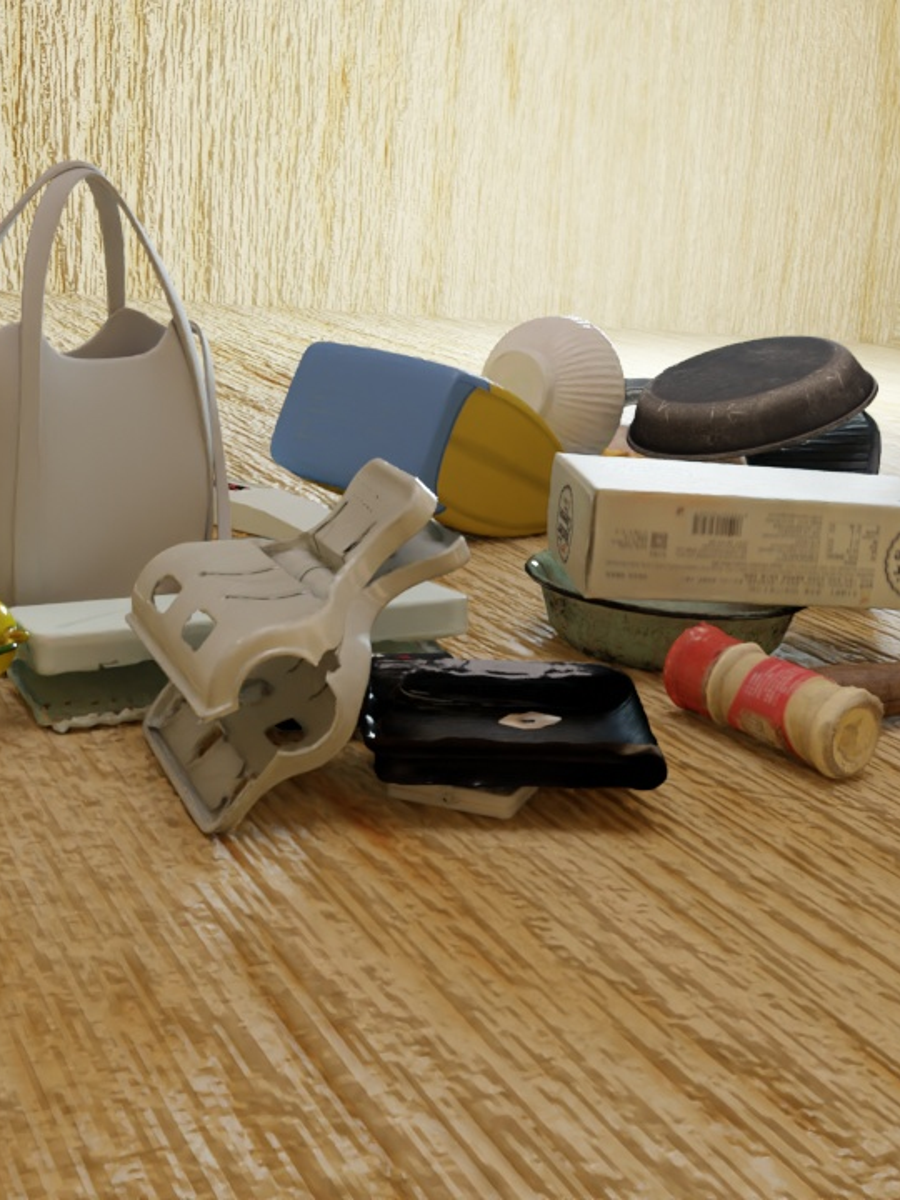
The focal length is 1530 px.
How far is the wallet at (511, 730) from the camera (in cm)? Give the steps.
Endpoints: (358, 726), (656, 740)
Actual size ~ 11.7 cm
Size in the image = sqrt((656 - 358)**2 + (740 - 726)**2) = 298 px
Depth = focal length * actual size / size in the image = 1530 * 11.7 / 298 = 60.1 cm
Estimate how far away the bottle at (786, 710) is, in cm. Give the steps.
Endpoints: (669, 649), (876, 748)
Actual size ~ 10.3 cm
Size in the image = sqrt((876 - 669)**2 + (748 - 649)**2) = 229 px
Depth = focal length * actual size / size in the image = 1530 * 10.3 / 229 = 68.8 cm
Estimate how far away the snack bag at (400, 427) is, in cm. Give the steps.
Endpoints: (286, 392), (549, 481)
Actual size ~ 19.9 cm
Size in the image = sqrt((549 - 286)**2 + (481 - 392)**2) = 278 px
Depth = focal length * actual size / size in the image = 1530 * 19.9 / 278 = 109.5 cm
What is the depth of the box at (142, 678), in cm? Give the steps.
Endpoints: (17, 655), (466, 632)
Actual size ~ 20.3 cm
Size in the image = sqrt((466 - 17)**2 + (655 - 632)**2) = 450 px
Depth = focal length * actual size / size in the image = 1530 * 20.3 / 450 = 69.0 cm
